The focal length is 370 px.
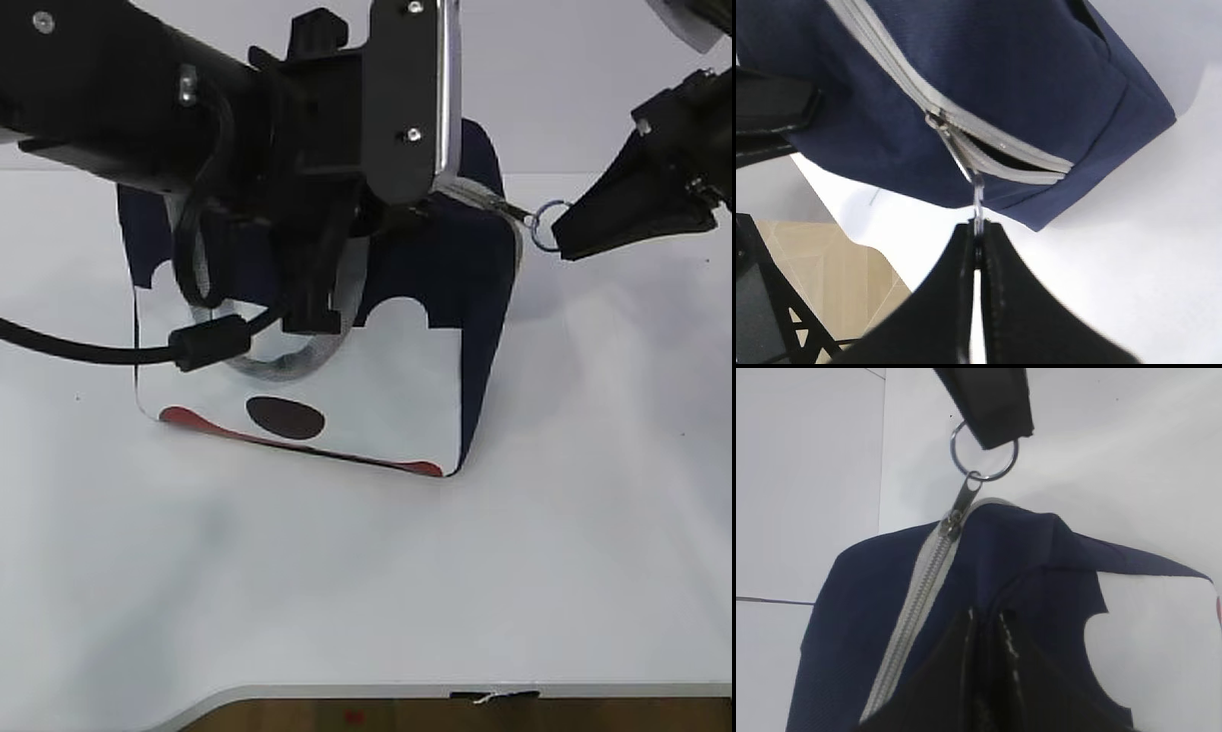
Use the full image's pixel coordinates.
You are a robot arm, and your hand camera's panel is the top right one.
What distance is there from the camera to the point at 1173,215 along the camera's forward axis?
0.840ft

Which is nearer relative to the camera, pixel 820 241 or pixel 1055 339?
pixel 1055 339

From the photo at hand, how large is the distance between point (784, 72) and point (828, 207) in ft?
1.106

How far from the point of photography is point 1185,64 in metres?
0.269

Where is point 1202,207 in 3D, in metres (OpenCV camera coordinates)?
(0.146, 0.026, 0.248)

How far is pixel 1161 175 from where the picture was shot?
0.264 metres

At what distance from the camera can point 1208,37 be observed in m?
0.264

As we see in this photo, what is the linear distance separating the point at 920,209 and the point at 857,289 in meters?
1.437

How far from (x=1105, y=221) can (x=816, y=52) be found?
0.735 feet

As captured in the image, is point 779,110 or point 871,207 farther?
point 871,207

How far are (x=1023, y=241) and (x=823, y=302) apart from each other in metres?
1.763

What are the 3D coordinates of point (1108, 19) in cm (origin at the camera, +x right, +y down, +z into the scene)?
(10.5, -12.1, 30.7)

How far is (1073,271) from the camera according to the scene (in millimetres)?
287

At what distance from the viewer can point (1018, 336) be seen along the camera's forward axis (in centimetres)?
6.3

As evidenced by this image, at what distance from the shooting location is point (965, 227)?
0.111 meters

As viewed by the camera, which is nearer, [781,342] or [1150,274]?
[1150,274]

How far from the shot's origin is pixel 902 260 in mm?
379
